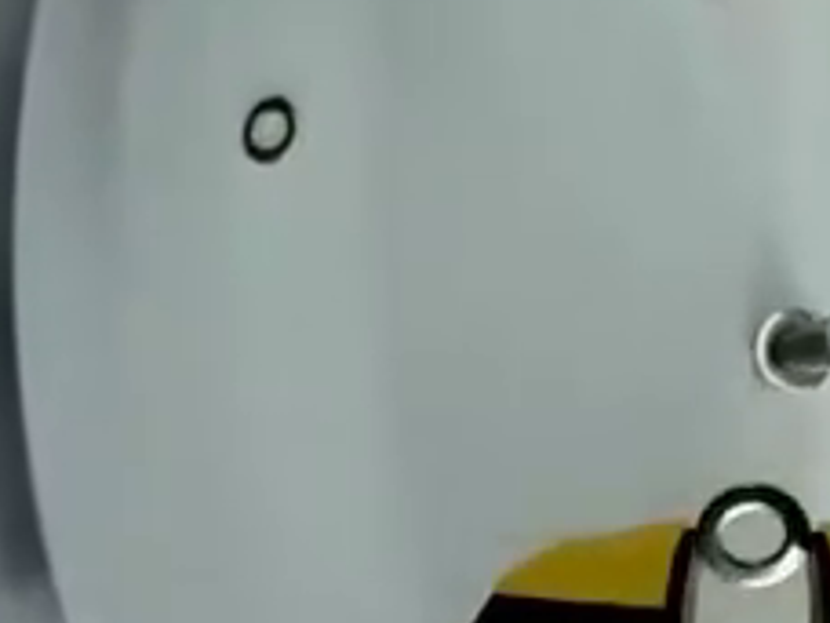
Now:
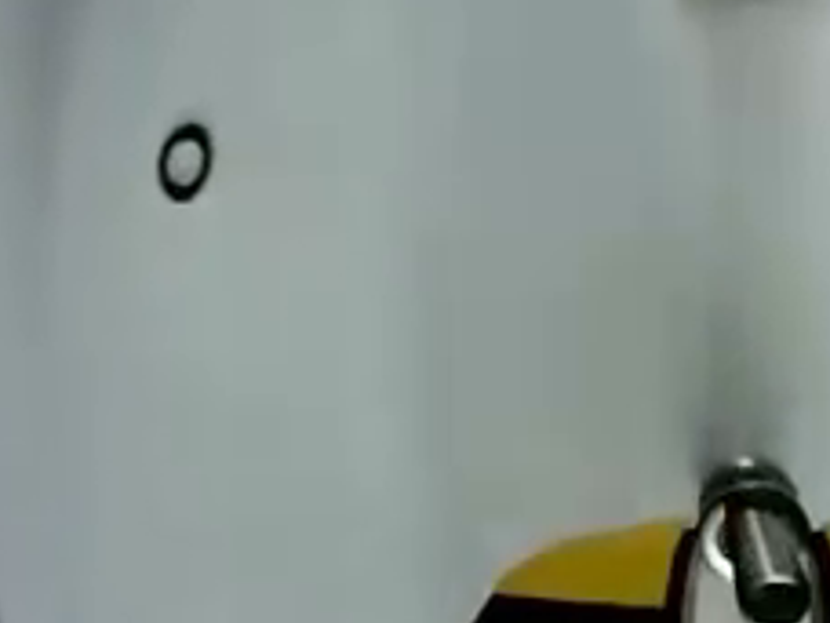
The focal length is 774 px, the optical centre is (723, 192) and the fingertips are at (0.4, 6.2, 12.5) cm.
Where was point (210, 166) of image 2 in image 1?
[293, 134]
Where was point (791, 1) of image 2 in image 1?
out of view
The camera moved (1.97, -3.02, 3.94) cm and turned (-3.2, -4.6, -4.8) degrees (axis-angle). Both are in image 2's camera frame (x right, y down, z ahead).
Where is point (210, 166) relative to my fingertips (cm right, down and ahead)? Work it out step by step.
Match in image 1: (293, 134)
Lens distortion: too large to triangulate
Depth: about 15.3 cm
Right of the camera: about -12.1 cm
Down from the camera: about -0.6 cm
Offset = (right, down, depth) - fingertips = (-12.1, -0.6, 15.3) - (0.4, 6.2, 12.5) = (-12.5, -6.8, 2.8) cm
Between the fingers? no
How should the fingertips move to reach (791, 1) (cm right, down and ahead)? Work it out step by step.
Match in image 1: out of view, so can't triangulate
Depth: about 16.3 cm
Right of the camera = (x - centre x) * depth / focal length = (791 - 723) * 16.3 / 774 = 1.4 cm
Down from the camera = (y - centre y) * depth / focal length = (1 - 192) * 16.3 / 774 = -4.0 cm
Offset = (right, down, depth) - fingertips = (1.4, -4.0, 16.3) - (0.4, 6.2, 12.5) = (1.0, -10.2, 3.8) cm
Between the fingers? no
